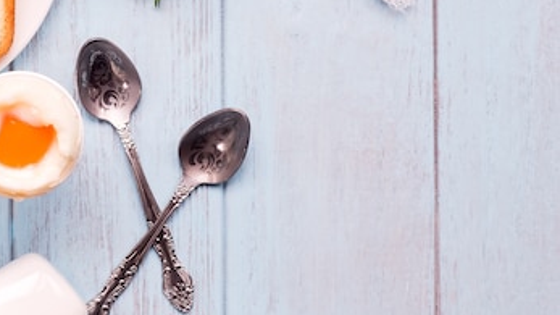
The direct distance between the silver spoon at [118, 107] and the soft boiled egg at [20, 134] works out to 0.056 m.
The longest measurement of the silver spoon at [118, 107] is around 0.126 m.
